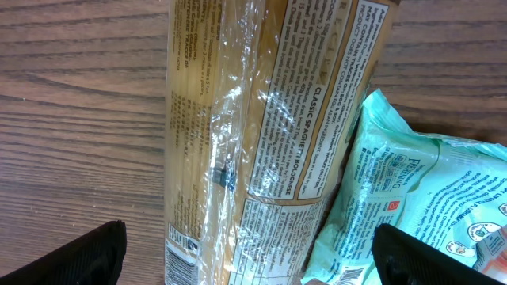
Q1. Could you estimate how far the printed label seen at (x=279, y=226) is from the fingertips of the gripper?
A. 0.8 in
B. 1.6 in
A1. A

Q2. How big a vertical shift, in the tool frame, aims the gripper at the pale teal printed plastic packet seen at (x=425, y=182)?
A2. up by 0.4 in

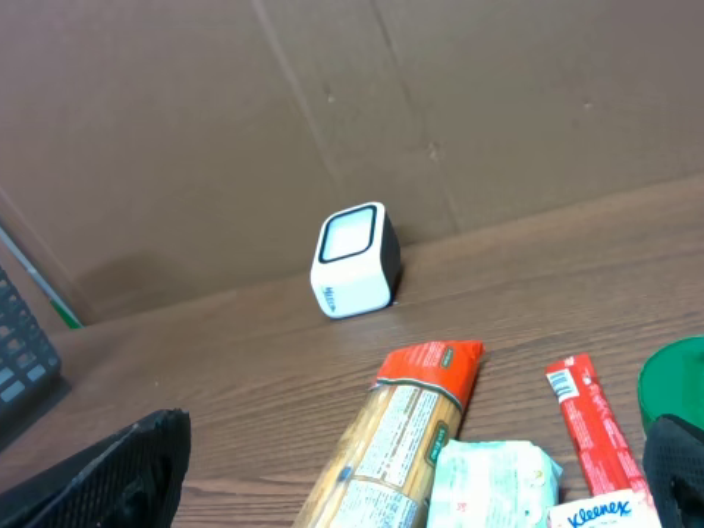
Q3. Could you estimate how far the red stick packet seen at (x=607, y=462) is from the fingertips of the gripper?
A. 8.5 in
B. 62.3 in
C. 16.5 in
D. 32.1 in
A3. A

